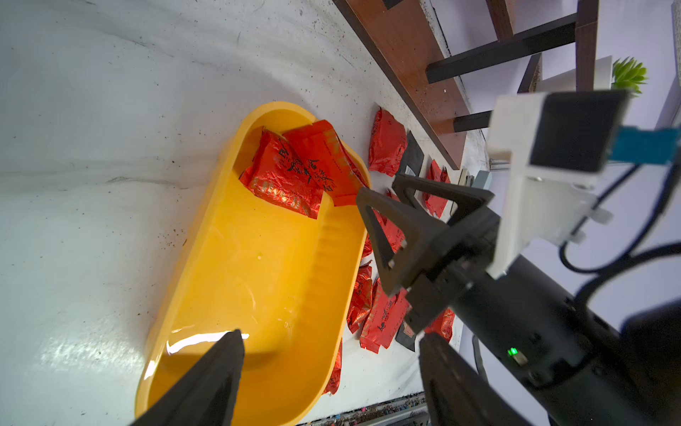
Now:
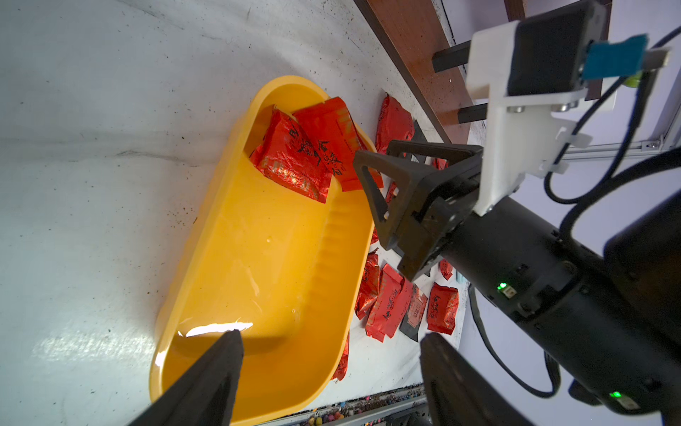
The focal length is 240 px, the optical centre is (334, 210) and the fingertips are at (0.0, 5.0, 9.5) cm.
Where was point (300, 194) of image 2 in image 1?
[291, 210]
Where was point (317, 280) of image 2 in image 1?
[310, 295]
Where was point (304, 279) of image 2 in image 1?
[296, 293]
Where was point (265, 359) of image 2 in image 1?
[256, 375]
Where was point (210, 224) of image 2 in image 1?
[198, 244]
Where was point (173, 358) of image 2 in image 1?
[161, 377]
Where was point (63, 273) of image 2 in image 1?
[54, 299]
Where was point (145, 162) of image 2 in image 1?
[136, 187]
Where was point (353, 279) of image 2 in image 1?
[344, 295]
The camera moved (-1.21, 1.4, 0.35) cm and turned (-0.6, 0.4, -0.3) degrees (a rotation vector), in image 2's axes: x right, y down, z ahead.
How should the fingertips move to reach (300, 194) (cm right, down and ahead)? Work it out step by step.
Match in image 1: (291, 210)
Lens distortion: small
Corrected for the turn = (291, 210) rotated by (0.6, -0.4, 0.3) degrees = (289, 207)
Parallax in y = 207 − 194 = 13 px
Pixels from centre = 207 − 210 = -3 px
Depth = (focal length × move down − pixels from centre × move ahead) / parallax = (240 × 1.4 − (-3) × 0.35) / 13 = (336 − (-1.05)) / 13 = 337.05 / 13 = 25.9 cm
Right of the camera = (x − centre x) × depth / focal length = (300 − 334) × 25.9 / 240 = -3.7 cm
Down from the camera = (y − centre y) × depth / focal length = (194 − 210) × 25.9 / 240 = -1.7 cm
Offset = (right, down, depth) − fingertips = (-3.7, -1.7, 25.9) − (0.0, 5.0, 9.5) = (-3.7, -6.7, 16.4) cm
If I closed now, would that point be between the fingertips? no
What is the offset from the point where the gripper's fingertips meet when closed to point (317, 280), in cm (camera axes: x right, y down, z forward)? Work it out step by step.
Match in image 1: (310, 295)
Lens distortion: small, but non-square pixels can throw off triangulation
Estimated depth ≈ 27.9 cm
Right of the camera ≈ -2.0 cm
Down from the camera ≈ 7.7 cm
Offset = (right, down, depth) − fingertips = (-2.0, 7.7, 27.9) − (0.0, 5.0, 9.5) = (-2.0, 2.7, 18.4) cm
If I closed now, would that point be between the fingertips? no
